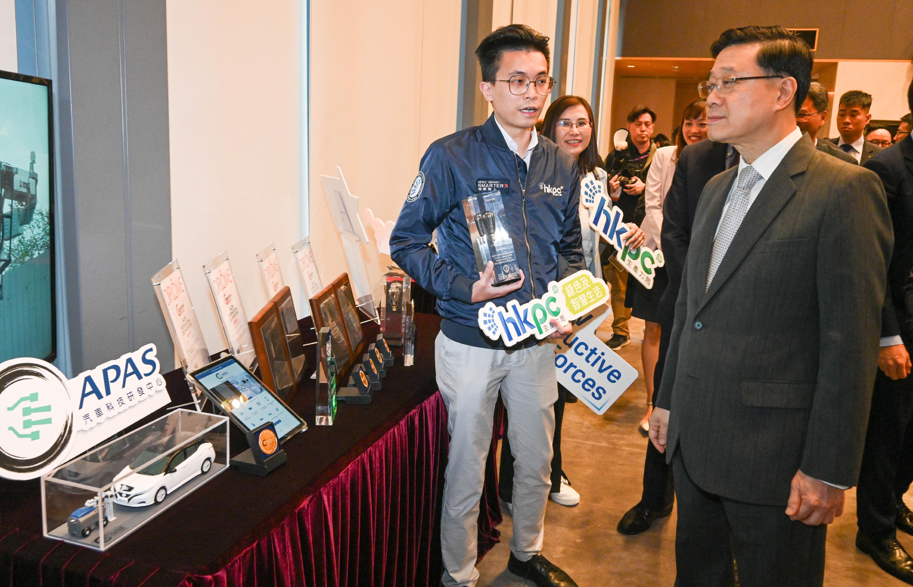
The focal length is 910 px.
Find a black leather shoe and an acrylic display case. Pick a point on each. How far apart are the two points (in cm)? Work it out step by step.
Black leather shoe: pixel (641, 519), depth ≈ 286.9 cm
Acrylic display case: pixel (132, 478), depth ≈ 154.9 cm
Gap in the image plane ≈ 119.6 cm
Depth gap = 286.9 - 154.9 = 132.0 cm
Straight-line distance = √(gap in the image plane² + depth gap²) = √(119.6² + 132.0²) = 178.1 cm
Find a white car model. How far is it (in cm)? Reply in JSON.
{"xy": [163, 471], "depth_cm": 159.1}
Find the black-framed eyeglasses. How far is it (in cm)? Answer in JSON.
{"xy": [725, 84], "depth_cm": 175.1}
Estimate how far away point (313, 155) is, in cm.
280.1
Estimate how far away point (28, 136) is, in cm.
170.4
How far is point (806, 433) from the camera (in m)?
1.651
